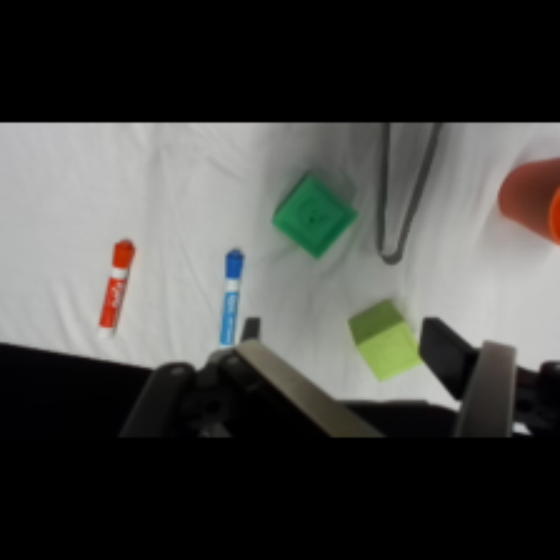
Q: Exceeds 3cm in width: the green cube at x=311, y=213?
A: yep
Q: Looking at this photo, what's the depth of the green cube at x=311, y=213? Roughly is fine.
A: Roughly 0.27m.
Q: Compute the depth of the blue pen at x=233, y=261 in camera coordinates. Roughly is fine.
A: Close to 0.32m.
